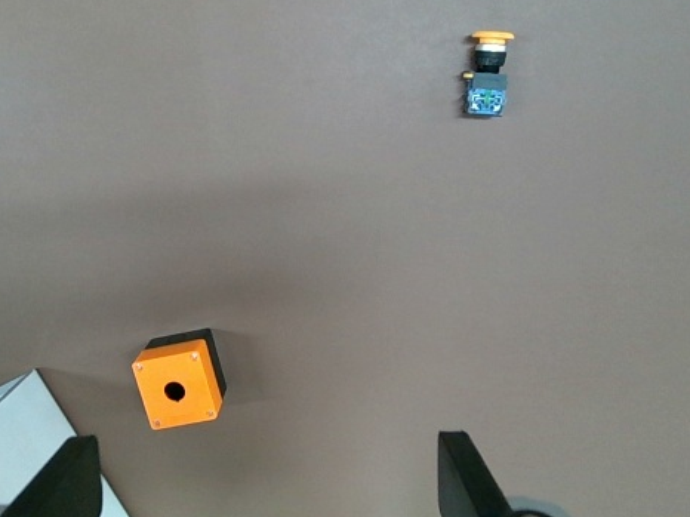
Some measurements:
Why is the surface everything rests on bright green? It isn't green; it's greyish-brown.
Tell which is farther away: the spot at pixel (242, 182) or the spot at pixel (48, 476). The spot at pixel (242, 182), by depth.
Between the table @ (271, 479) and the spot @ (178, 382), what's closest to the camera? the spot @ (178, 382)
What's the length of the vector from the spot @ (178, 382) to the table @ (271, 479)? ~18.3 cm
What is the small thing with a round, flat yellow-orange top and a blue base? A push button switch
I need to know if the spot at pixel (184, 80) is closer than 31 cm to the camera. no
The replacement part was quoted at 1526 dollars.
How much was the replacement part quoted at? 1526 dollars
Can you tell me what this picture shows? A plain grey-brown surface holds an orange and black box with a hole in it and a separate push button, with dark gripper fingers and part of a white object at the bottom edge.
